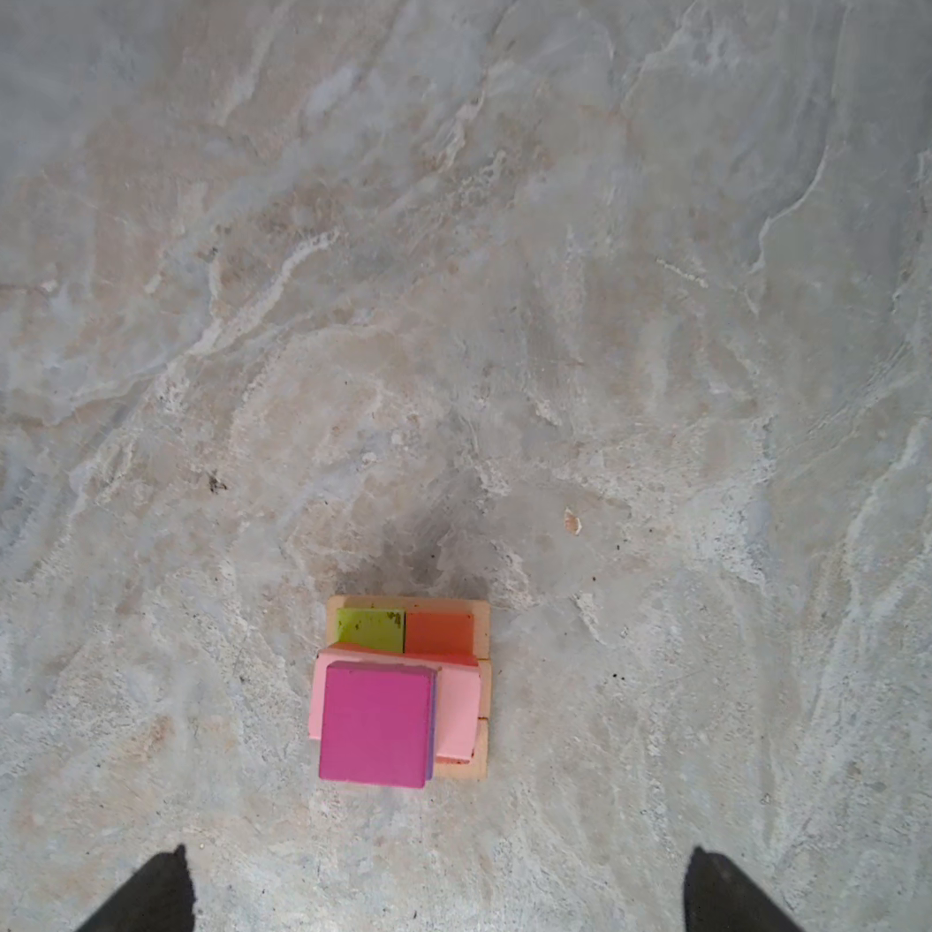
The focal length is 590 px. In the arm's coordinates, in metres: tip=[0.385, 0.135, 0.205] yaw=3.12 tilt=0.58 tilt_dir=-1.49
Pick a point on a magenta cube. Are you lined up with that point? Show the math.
Magenta cube: at (377, 725)
Going straight down, the gripper lands at: (450, 739)
Offset right in the image ≈ -0.019 m
Offset up in the image ≈ 0.012 m
Image right, in the arm's axes = (cos(yaw), sin(yaw)) = (cos(3.12), sin(3.12)) = (-1.000, 0.022)
Image up, in the arm's axes = (-sin(yaw), cos(yaw)) = (-0.022, -1.000)
Move = offset right * image right + offset up * image up = -0.019 * (-1.000, 0.022) + 0.012 * (-0.022, -1.000) = (0.019, -0.012) m
Target = tip + move = (0.385, 0.135) + (0.019, -0.012) = (0.404, 0.123) m
Distance to move = sqrt(0.019^2 + (-0.012)^2) = 0.022 m
Lined up (within 0.02 m)? 0.022 >= 0.02, so no
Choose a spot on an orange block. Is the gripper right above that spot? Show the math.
Orange block: at (439, 632)
Going straight down, the gripper lands at: (450, 739)
Offset right in the image ≈ -0.007 m
Offset up in the image ≈ 0.033 m
Image right, in the arm's axes = (cos(yaw), sin(yaw)) = (cos(3.12), sin(3.12)) = (-1.000, 0.022)
Image up, in the arm's axes = (-sin(yaw), cos(yaw)) = (-0.022, -1.000)
Move = offset right * image right + offset up * image up = -0.007 * (-1.000, 0.022) + 0.033 * (-0.022, -1.000) = (0.006, -0.033) m
Target = tip + move = (0.385, 0.135) + (0.006, -0.033) = (0.391, 0.102) m
Distance to move = sqrt(0.006^2 + (-0.033)^2) = 0.034 m
Lined up (within 0.02 m)? 0.034 >= 0.02, so no
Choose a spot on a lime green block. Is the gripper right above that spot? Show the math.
Lime green block: at (368, 628)
Going straight down, the gripper lands at: (450, 739)
Offset right in the image ≈ -0.037 m
Offset up in the image ≈ 0.035 m
Image right, in the arm's axes = (cos(yaw), sin(yaw)) = (cos(3.12), sin(3.12)) = (-1.000, 0.022)
Image up, in the arm's axes = (-sin(yaw), cos(yaw)) = (-0.022, -1.000)
Move = offset right * image right + offset up * image up = -0.037 * (-1.000, 0.022) + 0.035 * (-0.022, -1.000) = (0.036, -0.036) m
Target = tip + move = (0.385, 0.135) + (0.036, -0.036) = (0.421, 0.099) m
Distance to move = sqrt(0.036^2 + (-0.036)^2) = 0.051 m
Lined up (within 0.02 m)? 0.051 >= 0.02, so no
